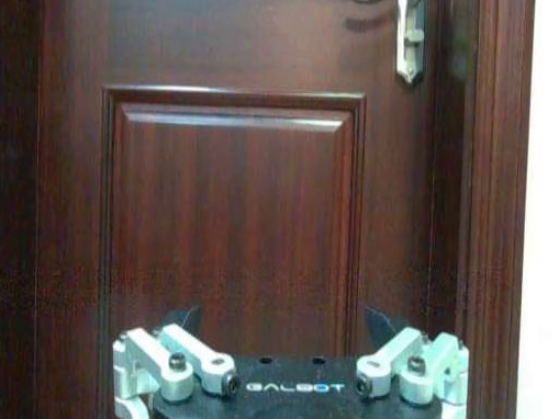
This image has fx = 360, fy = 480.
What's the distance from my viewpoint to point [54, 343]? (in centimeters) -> 61.3 centimeters
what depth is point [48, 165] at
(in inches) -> 23.7 inches
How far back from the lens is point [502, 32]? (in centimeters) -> 48.0 centimeters
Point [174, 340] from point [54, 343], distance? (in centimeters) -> 59.9 centimeters
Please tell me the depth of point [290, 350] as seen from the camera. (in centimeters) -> 61.1 centimeters
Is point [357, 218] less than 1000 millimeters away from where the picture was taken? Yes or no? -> yes
